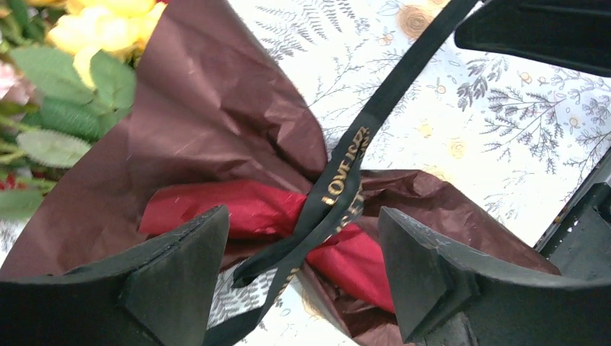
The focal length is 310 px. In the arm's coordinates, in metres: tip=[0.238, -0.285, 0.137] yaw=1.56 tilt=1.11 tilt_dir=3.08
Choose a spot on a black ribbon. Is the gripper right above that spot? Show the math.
Black ribbon: pixel (331, 209)
Spot straight below the gripper: (293, 224)
Error right in the image ≈ 0.024 m
Error up in the image ≈ 0.008 m
Image right, in the arm's axes = (cos(yaw), sin(yaw)) = (cos(1.56), sin(1.56)) = (0.011, 1.000)
Image up, in the arm's axes = (-sin(yaw), cos(yaw)) = (-1.000, 0.011)
Move = error right · image right + error up · image up = 0.024 · (0.011, 1.000) + 0.008 · (-1.000, 0.011) = (-0.008, 0.024) m
New position = tip + move = (0.238, -0.285) + (-0.008, 0.024) = (0.230, -0.261) m
Distance to move = √((-0.008)² + 0.024²) = 0.025 m
Lined up (within 0.02 m)? 0.025 ≥ 0.02, so no
